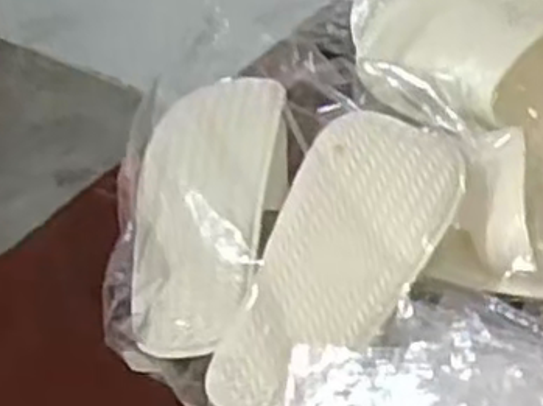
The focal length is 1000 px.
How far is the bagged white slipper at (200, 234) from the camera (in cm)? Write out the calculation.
Opposite edges: (215, 81), (208, 355)
Real span across the line of sight ~ 17.7 cm
Span in the image = sqrt((215 - 208)**2 + (355 - 81)**2) = 274 px
Distance from the camera = focal length * real span / span in the image = 1000 * 17.7 / 274 = 64.6 cm
